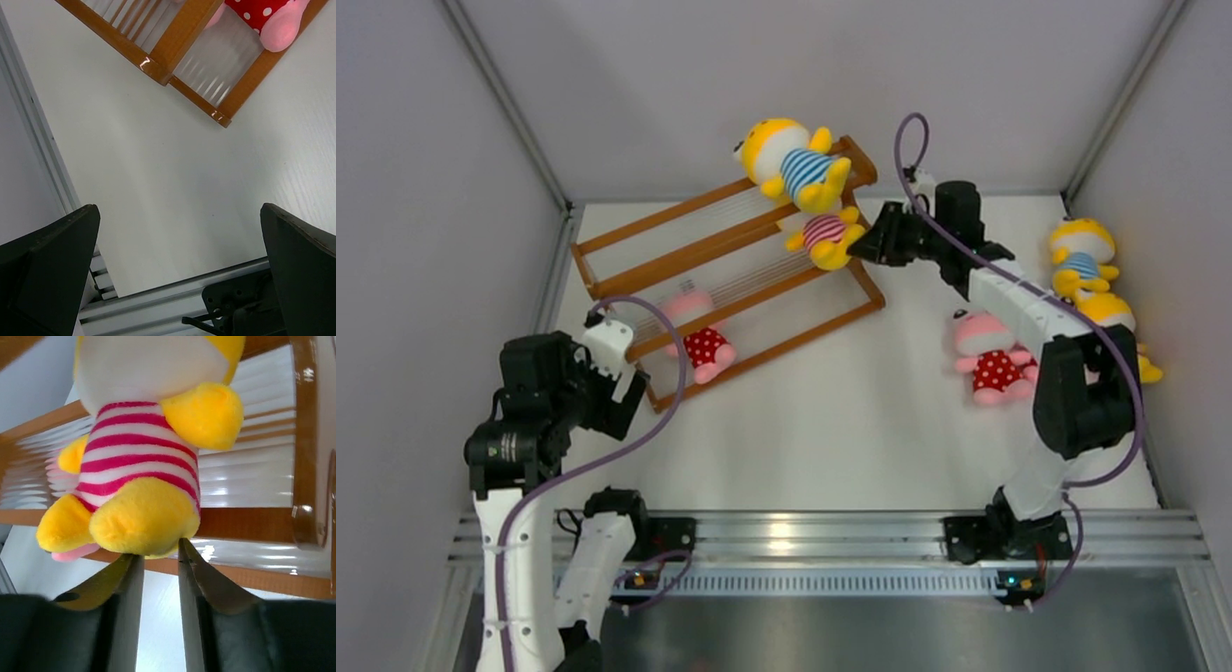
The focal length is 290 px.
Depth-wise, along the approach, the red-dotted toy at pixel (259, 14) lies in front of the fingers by 20.9 cm.
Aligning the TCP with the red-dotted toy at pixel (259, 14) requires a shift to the right.
